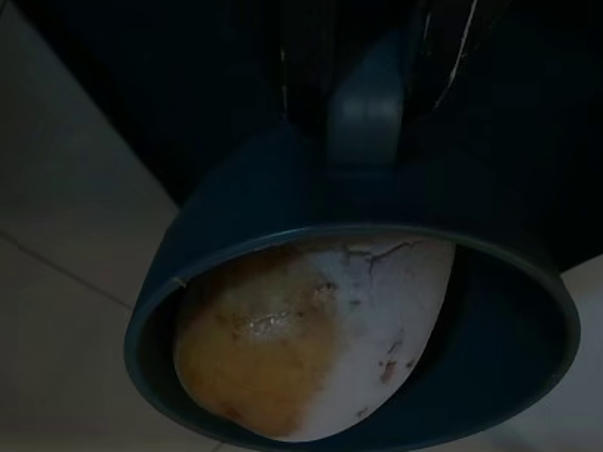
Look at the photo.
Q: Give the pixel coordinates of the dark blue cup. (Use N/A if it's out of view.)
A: [502, 335]
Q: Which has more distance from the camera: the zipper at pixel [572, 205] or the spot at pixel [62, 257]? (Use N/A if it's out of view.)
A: N/A
